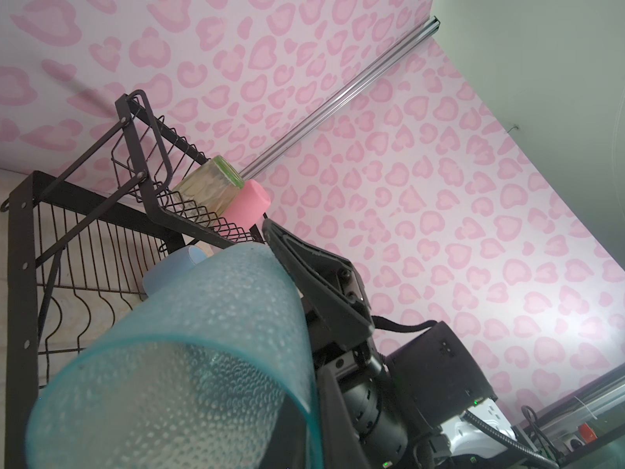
depth diff pixel 478,240 - pixel 124,276 = 28.3 centimeters
est. distance pixel 488,207 to pixel 124,276 = 91.6 centimeters
pixel 504,397 camera range = 72.7 centimeters
pixel 66,349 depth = 33.5 centimeters
depth of pixel 440,309 = 77.2 centimeters
camera-to-pixel 570,217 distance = 72.2 centimeters
measured distance pixel 478,240 to pixel 66,349 = 91.7 centimeters
pixel 488,207 distance to camera = 76.5 centimeters
